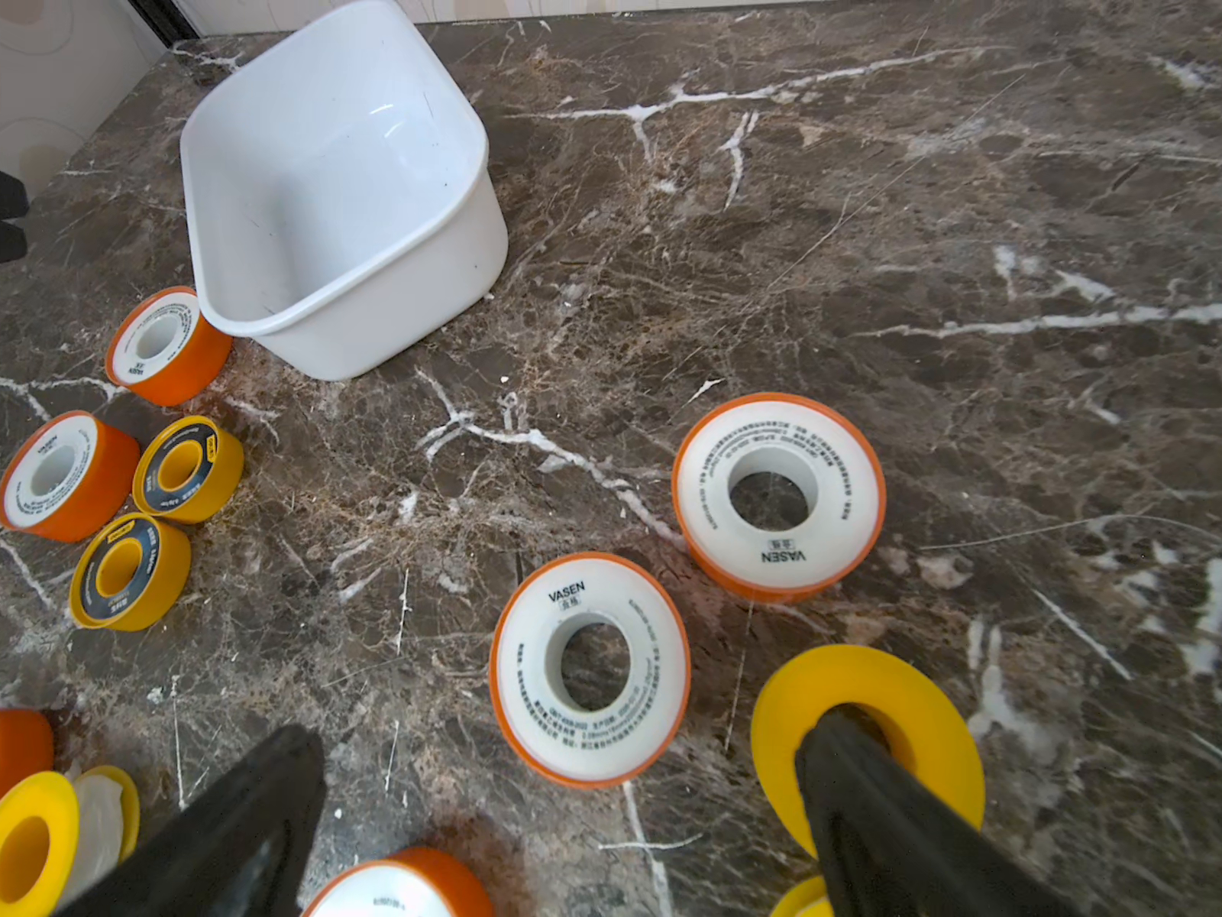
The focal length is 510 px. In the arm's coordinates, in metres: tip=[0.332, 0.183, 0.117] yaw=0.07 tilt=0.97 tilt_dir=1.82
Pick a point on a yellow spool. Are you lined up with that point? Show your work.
Yellow spool: at (923, 716)
Spot straight below the gripper: (626, 747)
Error right in the picture ≈ 0.087 m
Error up in the picture ≈ 0.008 m
Picture right, in the arm's axes = (cos(yaw), sin(yaw)) = (cos(0.07), sin(0.07)) = (0.998, 0.070)
Picture up, in the arm's axes = (-sin(yaw), cos(yaw)) = (-0.070, 0.998)
Move = error right * picture right + error up * picture up = 0.087 * (0.998, 0.070) + 0.008 * (-0.070, 0.998) = (0.086, 0.014) m
Goal = tip + move = (0.332, 0.183) + (0.086, 0.014) = (0.418, 0.197) m
Length of the move = sqrt(0.086^2 + 0.014^2) = 0.087 m
Lined up (within 0.02 m)? 0.087 >= 0.02, so no
